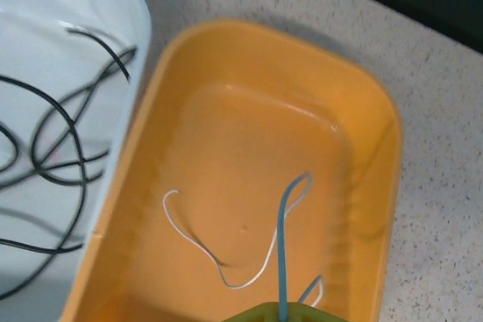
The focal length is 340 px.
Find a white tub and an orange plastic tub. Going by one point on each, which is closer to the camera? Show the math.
White tub: at (39, 53), depth ≈ 24.3 cm
Orange plastic tub: at (249, 108), depth ≈ 27.3 cm
Comparison: 24.3 < 27.3
Closer: white tub
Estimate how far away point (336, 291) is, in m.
0.242
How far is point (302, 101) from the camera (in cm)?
27.2
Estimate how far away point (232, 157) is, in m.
0.263
